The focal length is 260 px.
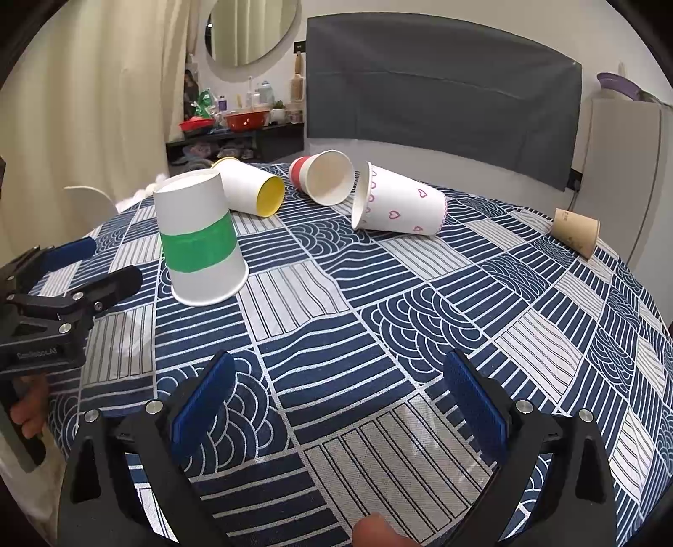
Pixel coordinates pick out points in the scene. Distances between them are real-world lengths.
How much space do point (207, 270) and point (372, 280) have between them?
13.1cm

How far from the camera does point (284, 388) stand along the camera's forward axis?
134mm

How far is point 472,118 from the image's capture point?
2.429ft

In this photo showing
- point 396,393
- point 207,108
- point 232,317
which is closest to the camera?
point 396,393

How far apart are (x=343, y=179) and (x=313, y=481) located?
0.34 m

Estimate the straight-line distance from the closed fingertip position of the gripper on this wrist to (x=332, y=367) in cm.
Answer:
2.3

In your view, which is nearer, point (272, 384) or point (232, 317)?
point (272, 384)

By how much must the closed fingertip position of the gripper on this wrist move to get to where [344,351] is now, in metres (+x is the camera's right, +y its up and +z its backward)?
(0.004, -0.008, -0.028)

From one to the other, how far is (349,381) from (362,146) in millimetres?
1056

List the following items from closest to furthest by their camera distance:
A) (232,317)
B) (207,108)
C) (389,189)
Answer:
1. (232,317)
2. (389,189)
3. (207,108)

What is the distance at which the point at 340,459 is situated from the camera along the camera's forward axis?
0.337 feet

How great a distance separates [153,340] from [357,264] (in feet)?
0.60

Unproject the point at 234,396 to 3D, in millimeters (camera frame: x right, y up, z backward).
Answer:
(-57, -66, -127)

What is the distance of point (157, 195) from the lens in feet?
0.46

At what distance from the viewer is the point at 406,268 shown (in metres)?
0.23

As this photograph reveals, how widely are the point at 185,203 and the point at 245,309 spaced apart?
0.09 m

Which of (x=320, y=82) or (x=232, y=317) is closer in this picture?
(x=232, y=317)

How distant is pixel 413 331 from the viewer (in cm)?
17.0

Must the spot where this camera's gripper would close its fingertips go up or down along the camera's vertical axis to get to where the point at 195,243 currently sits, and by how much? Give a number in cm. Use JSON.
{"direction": "up", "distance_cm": 6.2}

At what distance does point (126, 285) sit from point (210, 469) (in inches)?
4.46

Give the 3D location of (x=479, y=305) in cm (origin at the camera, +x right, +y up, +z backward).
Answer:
(12.0, -2.1, -19.2)

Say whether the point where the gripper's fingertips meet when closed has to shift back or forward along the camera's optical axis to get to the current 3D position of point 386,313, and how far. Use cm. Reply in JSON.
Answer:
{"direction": "forward", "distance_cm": 5.6}

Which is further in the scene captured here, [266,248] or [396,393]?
[266,248]

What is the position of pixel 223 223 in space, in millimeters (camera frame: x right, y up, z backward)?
(-81, 41, -171)

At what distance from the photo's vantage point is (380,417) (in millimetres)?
121

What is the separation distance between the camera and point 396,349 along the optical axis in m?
0.16

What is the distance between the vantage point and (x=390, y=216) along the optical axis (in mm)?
243
